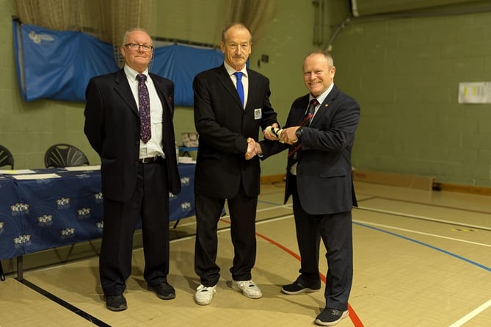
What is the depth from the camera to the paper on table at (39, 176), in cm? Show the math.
Opposite edges: (13, 177), (59, 175)
True size across the view ≈ 33.9 cm
Size in pixels = √((59 − 13)² + (177 − 175)²) = 46 px
Focal length ≈ 490 px
Depth = focal length × true size ÷ size in pixels = 490 × 33.9 ÷ 46 = 361.1 cm
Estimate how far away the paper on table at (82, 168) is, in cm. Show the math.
Opposite edges: (64, 168), (100, 167)
True size across the view ≈ 31.0 cm
Size in pixels = √((100 − 64)² + (168 − 167)²) = 36 px
Depth = focal length × true size ÷ size in pixels = 490 × 31.0 ÷ 36 = 421.9 cm
